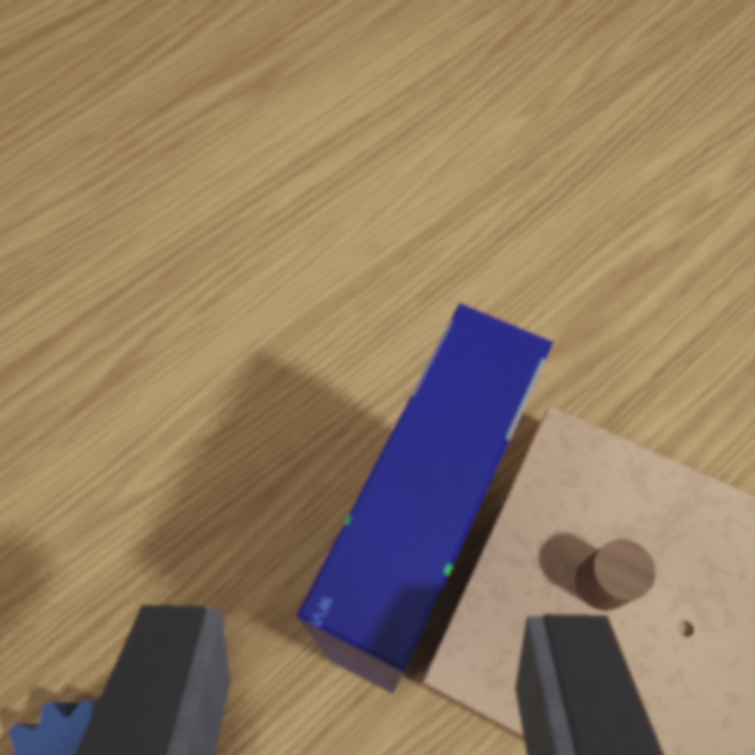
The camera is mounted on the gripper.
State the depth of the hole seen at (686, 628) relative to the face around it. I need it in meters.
0.003
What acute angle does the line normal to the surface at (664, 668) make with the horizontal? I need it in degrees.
90
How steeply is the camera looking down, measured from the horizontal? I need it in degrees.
65
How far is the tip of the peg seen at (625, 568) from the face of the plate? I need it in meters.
0.022
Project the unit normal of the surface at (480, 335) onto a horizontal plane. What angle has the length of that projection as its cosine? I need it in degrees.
90
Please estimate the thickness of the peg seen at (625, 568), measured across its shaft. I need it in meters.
0.016
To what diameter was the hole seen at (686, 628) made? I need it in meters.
0.005
